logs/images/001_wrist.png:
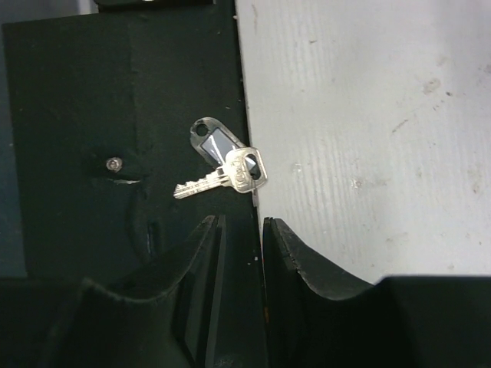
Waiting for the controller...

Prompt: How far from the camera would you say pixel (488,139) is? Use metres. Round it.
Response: 0.19 metres

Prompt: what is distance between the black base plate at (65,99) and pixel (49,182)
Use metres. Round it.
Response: 0.05 metres

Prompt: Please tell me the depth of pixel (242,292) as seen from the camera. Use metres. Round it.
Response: 0.19 metres

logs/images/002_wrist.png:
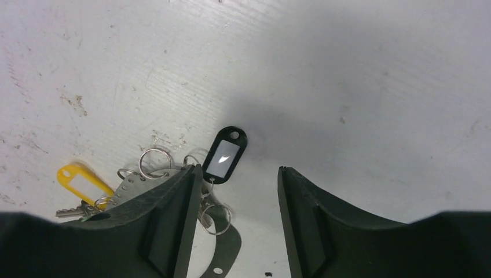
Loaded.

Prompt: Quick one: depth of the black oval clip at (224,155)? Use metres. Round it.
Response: 0.18 metres

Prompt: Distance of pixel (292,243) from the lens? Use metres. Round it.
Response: 0.11 metres

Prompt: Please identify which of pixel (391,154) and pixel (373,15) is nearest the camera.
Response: pixel (373,15)

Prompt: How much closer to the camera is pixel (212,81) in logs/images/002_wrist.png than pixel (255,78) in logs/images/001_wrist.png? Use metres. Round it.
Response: 0.03 metres

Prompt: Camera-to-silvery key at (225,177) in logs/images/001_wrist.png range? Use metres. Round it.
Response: 0.19 metres

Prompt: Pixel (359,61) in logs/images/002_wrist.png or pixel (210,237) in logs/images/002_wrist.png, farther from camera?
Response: pixel (210,237) in logs/images/002_wrist.png

